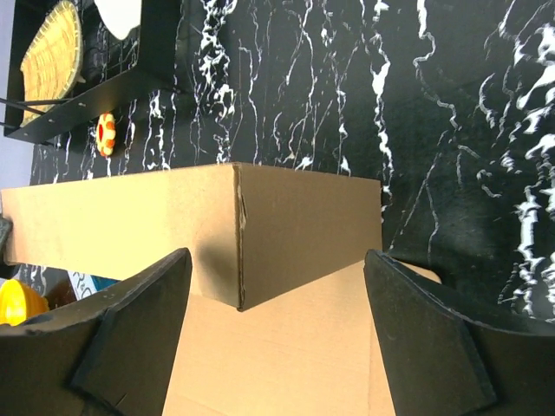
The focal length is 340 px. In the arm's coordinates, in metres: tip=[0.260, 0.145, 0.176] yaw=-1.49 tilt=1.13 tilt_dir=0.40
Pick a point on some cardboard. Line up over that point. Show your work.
Cardboard: pixel (264, 230)
Where the gripper would land: (389, 260)
Offset right in the image ≈ -0.006 m
Offset up in the image ≈ 0.012 m
Image right, in the arm's axes = (cos(yaw), sin(yaw)) = (cos(-1.49), sin(-1.49)) = (0.081, -0.997)
Image up, in the arm's axes = (-sin(yaw), cos(yaw)) = (0.997, 0.081)
Move = offset right * image right + offset up * image up = -0.006 * (0.081, -0.997) + 0.012 * (0.997, 0.081) = (0.011, 0.007) m
New position = tip + move = (0.260, 0.145) + (0.011, 0.007) = (0.271, 0.152) m
Distance to move = sqrt(0.011^2 + 0.007^2) = 0.013 m
Lined up already (within 0.02 m)? 0.013 < 0.02, so yes
